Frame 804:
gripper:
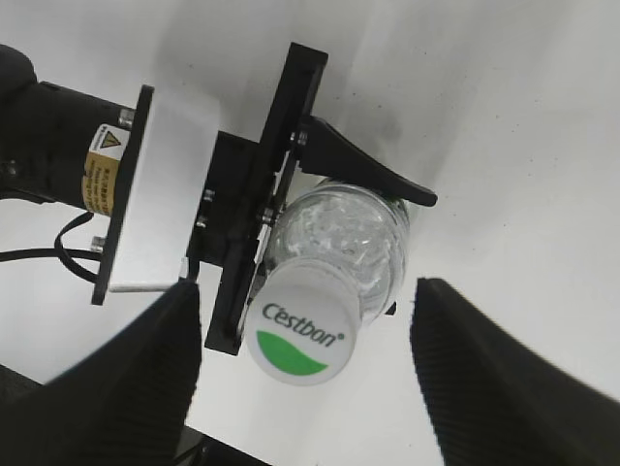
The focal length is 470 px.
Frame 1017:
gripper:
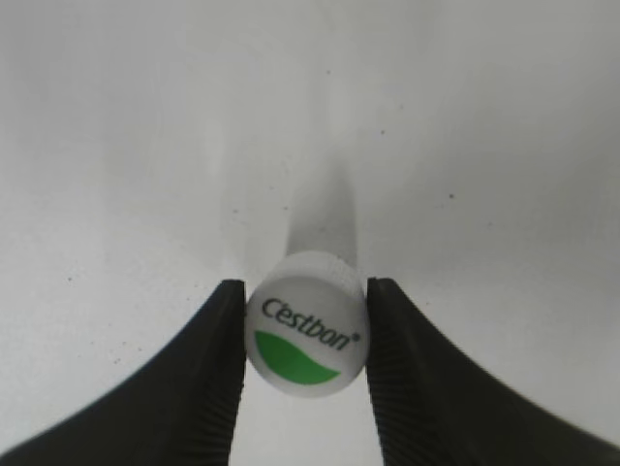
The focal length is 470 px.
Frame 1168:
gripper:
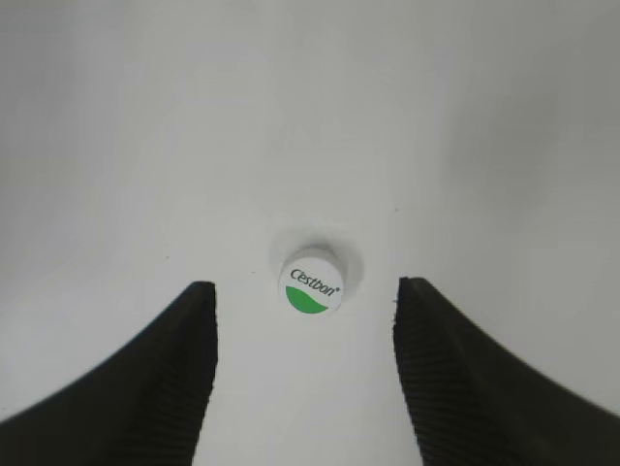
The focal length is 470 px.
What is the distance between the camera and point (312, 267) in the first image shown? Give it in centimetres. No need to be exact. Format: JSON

{"result_cm": 13}

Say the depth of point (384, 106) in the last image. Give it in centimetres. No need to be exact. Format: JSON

{"result_cm": 20}

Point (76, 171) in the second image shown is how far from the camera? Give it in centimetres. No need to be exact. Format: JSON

{"result_cm": 13}

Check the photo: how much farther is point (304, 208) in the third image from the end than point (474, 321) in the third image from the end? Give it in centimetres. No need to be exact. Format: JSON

{"result_cm": 9}

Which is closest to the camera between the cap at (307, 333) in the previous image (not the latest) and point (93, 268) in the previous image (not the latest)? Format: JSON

{"result": "cap at (307, 333) in the previous image (not the latest)"}

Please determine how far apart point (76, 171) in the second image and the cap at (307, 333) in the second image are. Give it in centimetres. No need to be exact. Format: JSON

{"result_cm": 8}

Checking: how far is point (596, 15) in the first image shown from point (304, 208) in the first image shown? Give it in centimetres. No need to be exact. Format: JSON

{"result_cm": 19}

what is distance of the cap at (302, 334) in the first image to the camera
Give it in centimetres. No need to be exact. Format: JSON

{"result_cm": 12}

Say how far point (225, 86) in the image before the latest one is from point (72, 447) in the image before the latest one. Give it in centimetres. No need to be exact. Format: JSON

{"result_cm": 9}

